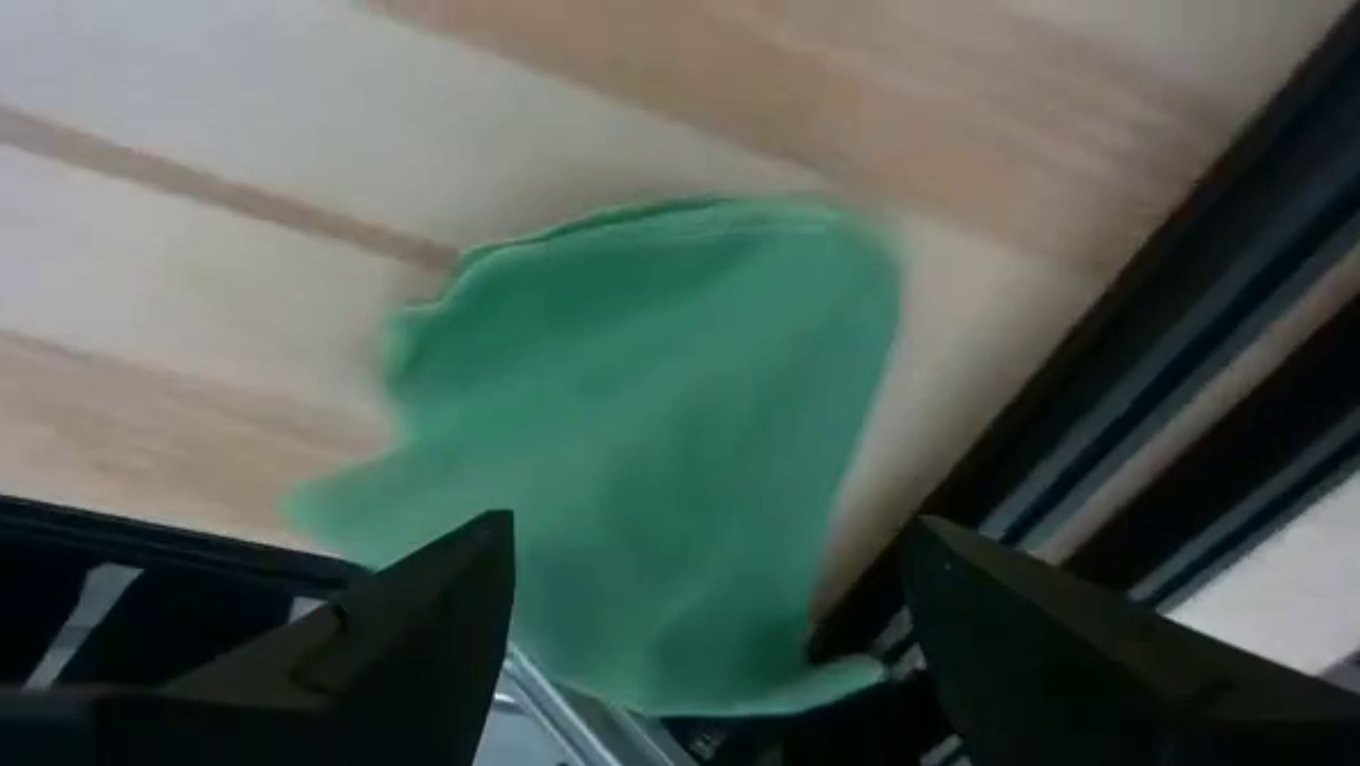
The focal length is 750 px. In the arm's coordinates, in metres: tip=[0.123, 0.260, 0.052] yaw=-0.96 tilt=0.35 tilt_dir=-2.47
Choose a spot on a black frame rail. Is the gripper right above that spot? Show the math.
Black frame rail: at (1193, 299)
Going straight down, the gripper lands at: (687, 322)
Offset right in the image ≈ 0.100 m
Offset up in the image ≈ 0.008 m
Image right, in the arm's axes = (cos(yaw), sin(yaw)) = (cos(-0.96), sin(-0.96)) = (0.574, -0.819)
Image up, in the arm's axes = (-sin(yaw), cos(yaw)) = (0.819, 0.574)
Move = offset right * image right + offset up * image up = 0.100 * (0.574, -0.819) + 0.008 * (0.819, 0.574) = (0.064, -0.077) m
New position = tip + move = (0.123, 0.260) + (0.064, -0.077) = (0.187, 0.183) m
Length of the move = sqrt(0.064^2 + (-0.077)^2) = 0.100 m
Lined up (within 0.02 m)? 0.100 >= 0.02, so no
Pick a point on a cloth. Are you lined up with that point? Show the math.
Cloth: at (643, 434)
Going straight down, the gripper lands at: (687, 322)
Offset right in the image ≈ -0.009 m
Offset up in the image ≈ -0.028 m
Image right, in the arm's axes = (cos(yaw), sin(yaw)) = (cos(-0.96), sin(-0.96)) = (0.574, -0.819)
Image up, in the arm's axes = (-sin(yaw), cos(yaw)) = (0.819, 0.574)
Move = offset right * image right + offset up * image up = -0.009 * (0.574, -0.819) + (-0.028) * (0.819, 0.574) = (-0.028, -0.009) m
New position = tip + move = (0.123, 0.260) + (-0.028, -0.009) = (0.095, 0.251) m
Length of the move = sqrt((-0.028)^2 + (-0.009)^2) = 0.029 m
Lined up (within 0.02 m)? 0.029 >= 0.02, so no
